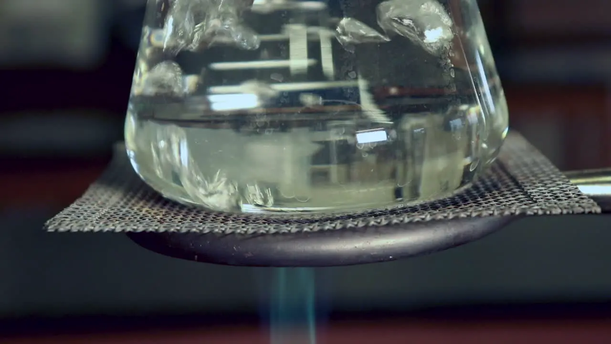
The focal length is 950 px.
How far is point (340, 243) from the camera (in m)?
0.199
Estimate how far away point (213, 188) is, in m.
0.215
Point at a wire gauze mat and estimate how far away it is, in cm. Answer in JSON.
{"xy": [486, 196], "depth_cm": 22.0}
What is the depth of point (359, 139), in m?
0.209
